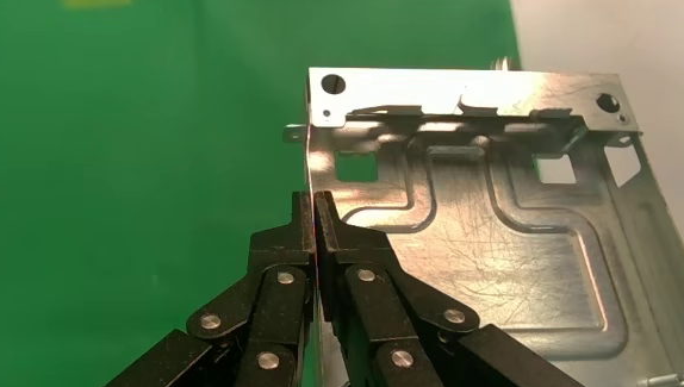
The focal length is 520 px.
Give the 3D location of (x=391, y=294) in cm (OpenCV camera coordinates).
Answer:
(1.0, 2.1, 10.8)

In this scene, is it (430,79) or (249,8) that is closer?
(430,79)

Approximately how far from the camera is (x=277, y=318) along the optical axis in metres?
0.099

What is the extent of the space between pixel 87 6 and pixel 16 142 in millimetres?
125

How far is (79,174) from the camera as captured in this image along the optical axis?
1.175 ft

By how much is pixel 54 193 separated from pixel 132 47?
0.426 ft

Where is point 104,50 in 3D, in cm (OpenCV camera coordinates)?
(-18.6, -11.2, 39.0)

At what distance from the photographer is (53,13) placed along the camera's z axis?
39.2 cm

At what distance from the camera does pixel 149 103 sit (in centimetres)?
38.4

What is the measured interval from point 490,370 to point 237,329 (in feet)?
0.150

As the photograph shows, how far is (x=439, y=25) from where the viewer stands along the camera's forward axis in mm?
441

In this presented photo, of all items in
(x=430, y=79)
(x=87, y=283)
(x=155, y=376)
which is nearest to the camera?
(x=155, y=376)

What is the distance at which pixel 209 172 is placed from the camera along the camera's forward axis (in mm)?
375

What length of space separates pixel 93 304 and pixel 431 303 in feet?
0.989

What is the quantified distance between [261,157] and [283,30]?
112 millimetres

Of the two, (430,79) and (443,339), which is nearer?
(443,339)

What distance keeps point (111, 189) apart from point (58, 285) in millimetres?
75

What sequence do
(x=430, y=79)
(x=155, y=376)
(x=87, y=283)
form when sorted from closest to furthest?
1. (x=155, y=376)
2. (x=430, y=79)
3. (x=87, y=283)

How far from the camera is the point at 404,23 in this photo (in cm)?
43.7

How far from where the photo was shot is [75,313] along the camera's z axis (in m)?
0.334

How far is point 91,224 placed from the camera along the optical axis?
0.350m

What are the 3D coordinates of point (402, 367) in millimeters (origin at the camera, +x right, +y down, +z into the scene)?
(10, 29, 87)

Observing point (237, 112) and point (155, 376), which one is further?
point (237, 112)
